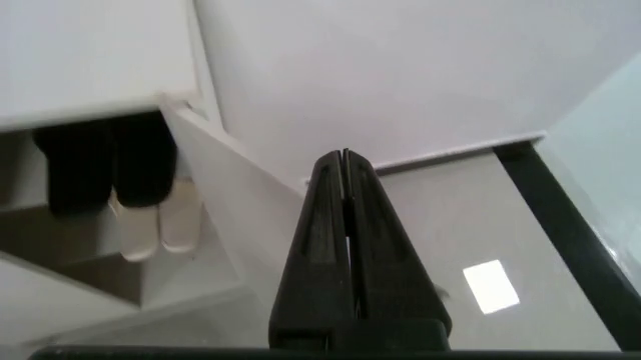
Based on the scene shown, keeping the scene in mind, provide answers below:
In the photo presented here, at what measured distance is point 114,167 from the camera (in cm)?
47.2

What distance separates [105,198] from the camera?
1.509 ft

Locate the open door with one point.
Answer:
(240, 200)

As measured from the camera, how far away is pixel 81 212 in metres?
0.45
